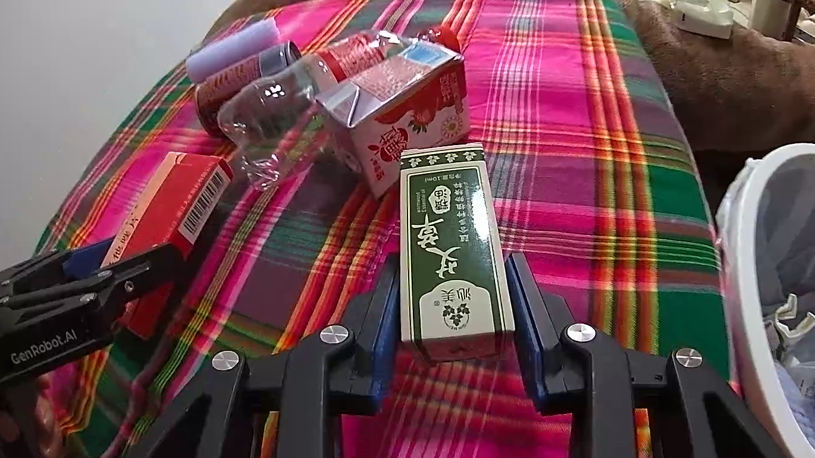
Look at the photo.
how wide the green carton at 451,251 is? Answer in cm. Roughly 2.9cm.
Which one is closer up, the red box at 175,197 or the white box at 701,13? The red box.
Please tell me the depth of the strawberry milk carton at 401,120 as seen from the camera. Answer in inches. Roughly 6.7in.
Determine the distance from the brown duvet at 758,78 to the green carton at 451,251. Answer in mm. Roughly 551mm.
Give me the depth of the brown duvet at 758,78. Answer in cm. Roughly 38.0cm.
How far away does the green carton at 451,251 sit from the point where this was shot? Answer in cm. Roughly 10.3cm.
